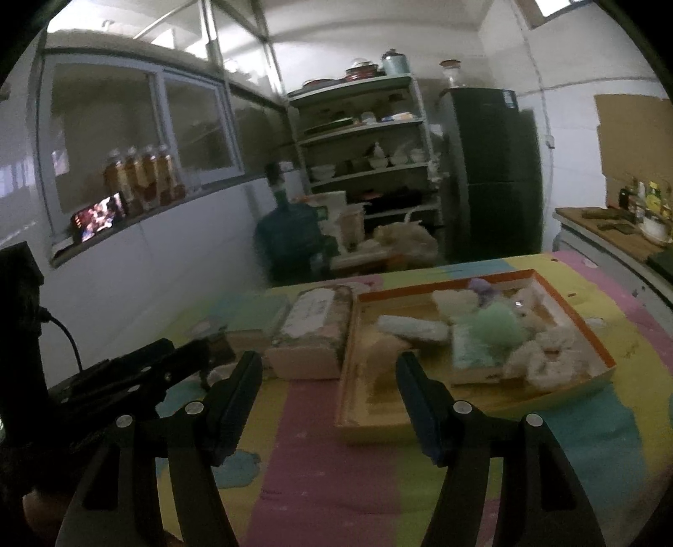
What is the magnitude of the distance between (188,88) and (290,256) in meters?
0.917

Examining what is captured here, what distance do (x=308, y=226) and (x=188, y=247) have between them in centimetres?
53.3

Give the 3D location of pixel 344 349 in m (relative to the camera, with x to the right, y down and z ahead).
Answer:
(0.015, 0.072, 0.293)

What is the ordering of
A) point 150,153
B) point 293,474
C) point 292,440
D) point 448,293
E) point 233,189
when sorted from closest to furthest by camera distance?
point 293,474
point 292,440
point 448,293
point 150,153
point 233,189

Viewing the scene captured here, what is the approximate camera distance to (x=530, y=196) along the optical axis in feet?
4.878

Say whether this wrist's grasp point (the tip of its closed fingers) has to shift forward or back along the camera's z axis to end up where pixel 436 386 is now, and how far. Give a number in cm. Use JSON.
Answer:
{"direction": "back", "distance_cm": 4.2}

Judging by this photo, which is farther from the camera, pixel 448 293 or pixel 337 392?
pixel 448 293

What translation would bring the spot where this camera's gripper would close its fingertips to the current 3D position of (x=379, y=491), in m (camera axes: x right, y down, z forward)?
(0.038, 0.130, 0.031)

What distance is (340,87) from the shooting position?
1542 millimetres

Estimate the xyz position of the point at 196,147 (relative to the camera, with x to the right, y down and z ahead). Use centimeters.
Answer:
(-54.4, -56.2, 83.2)

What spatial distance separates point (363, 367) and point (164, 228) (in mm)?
606

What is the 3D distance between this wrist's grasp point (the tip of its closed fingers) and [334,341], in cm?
15.2

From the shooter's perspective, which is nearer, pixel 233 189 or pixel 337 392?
pixel 337 392

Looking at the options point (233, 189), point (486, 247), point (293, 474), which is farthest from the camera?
point (486, 247)

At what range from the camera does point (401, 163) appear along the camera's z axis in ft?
5.794

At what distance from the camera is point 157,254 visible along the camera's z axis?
541mm

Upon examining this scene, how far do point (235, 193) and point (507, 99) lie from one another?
187.6 cm

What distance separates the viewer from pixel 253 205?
3.563ft

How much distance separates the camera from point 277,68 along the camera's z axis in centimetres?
170.5

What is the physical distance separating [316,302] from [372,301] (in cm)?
9.5

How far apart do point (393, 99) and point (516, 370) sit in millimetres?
2297

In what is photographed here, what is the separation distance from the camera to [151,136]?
22.92 inches

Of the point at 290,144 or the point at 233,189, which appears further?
the point at 290,144

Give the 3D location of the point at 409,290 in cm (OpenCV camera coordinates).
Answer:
(11.6, 0.6, 37.6)

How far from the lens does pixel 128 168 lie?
16.95 inches

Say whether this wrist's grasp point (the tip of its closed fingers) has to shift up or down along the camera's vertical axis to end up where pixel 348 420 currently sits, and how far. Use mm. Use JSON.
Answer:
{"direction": "down", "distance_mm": 92}

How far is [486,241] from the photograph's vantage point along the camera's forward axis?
1.723 meters
